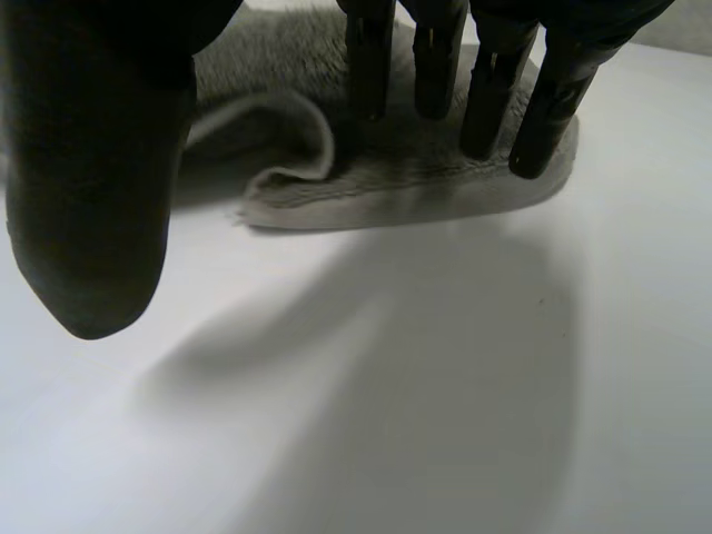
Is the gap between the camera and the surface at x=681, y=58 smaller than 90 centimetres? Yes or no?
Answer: Yes
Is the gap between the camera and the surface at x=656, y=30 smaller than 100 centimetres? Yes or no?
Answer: Yes
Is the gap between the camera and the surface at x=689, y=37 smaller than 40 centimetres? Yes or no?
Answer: No
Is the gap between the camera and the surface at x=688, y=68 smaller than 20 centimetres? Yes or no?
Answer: No
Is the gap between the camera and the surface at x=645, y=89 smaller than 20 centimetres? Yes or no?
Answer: No
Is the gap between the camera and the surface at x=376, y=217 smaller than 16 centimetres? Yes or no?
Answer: No
